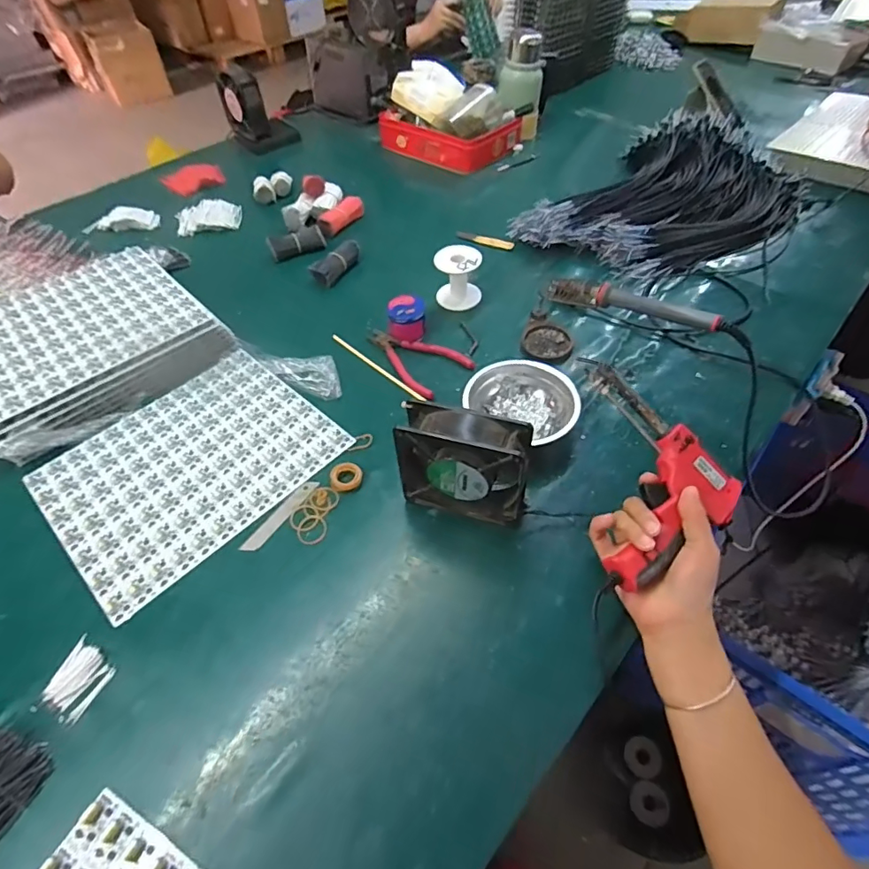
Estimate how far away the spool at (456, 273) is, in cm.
72.8
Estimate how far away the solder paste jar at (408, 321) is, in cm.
69.0
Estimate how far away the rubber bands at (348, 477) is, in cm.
55.5
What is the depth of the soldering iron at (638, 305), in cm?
57.2
